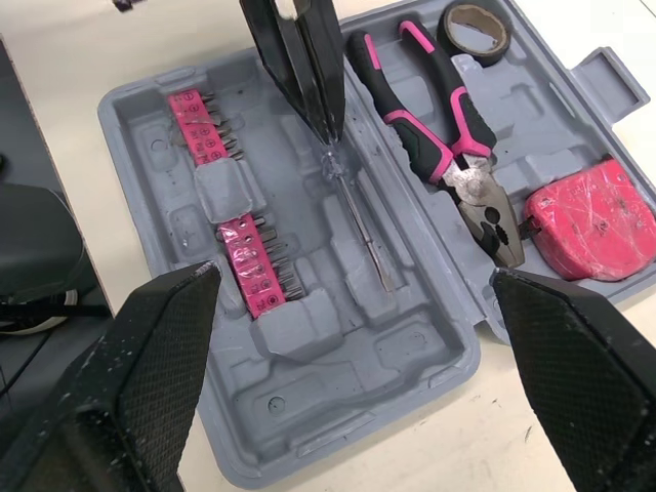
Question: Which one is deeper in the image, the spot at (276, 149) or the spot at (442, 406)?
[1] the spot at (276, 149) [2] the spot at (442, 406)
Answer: [1]

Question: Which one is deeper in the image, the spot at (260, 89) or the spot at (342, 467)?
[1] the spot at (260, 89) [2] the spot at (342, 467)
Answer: [1]

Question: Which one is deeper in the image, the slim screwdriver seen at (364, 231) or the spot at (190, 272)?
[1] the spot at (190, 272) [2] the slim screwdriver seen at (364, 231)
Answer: [2]

